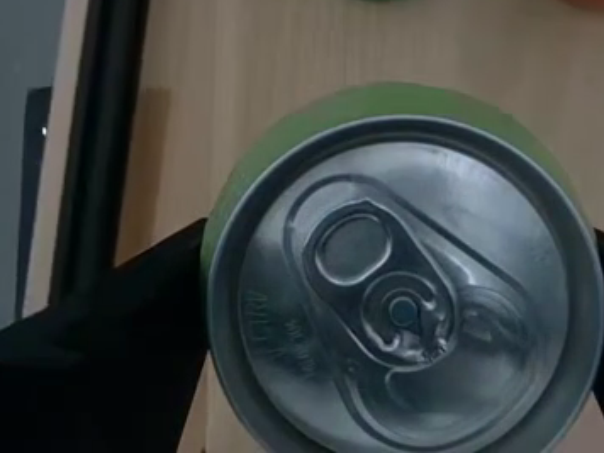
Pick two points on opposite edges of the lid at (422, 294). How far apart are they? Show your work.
Real size ~ 4.9 cm
Edge pixels: (236, 294), (567, 294)
Apparent size = 567 - 236 = 331 px
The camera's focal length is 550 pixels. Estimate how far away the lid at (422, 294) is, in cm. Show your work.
Distance = focal length * real size / apparent size = 550 * 4.9 / 331 = 8.1 cm
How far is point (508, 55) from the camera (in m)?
0.198
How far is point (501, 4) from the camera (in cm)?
19.8
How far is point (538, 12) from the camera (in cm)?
19.8
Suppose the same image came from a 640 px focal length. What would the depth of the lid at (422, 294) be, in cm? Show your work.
Distance = focal length * real size / apparent size = 640 * 4.9 / 331 = 9.5 cm
